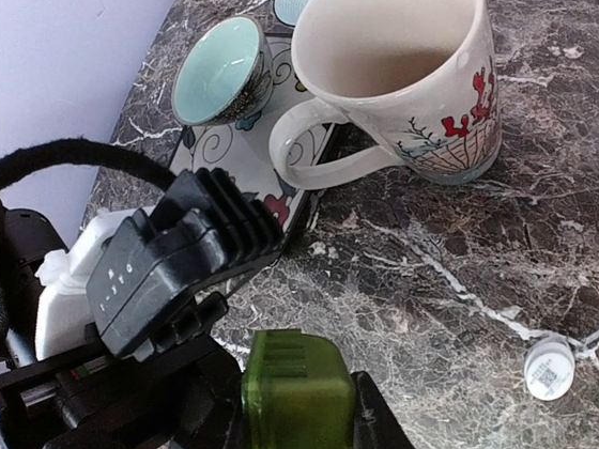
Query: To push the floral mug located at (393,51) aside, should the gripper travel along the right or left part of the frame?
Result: Right
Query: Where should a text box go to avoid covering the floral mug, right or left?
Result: Left
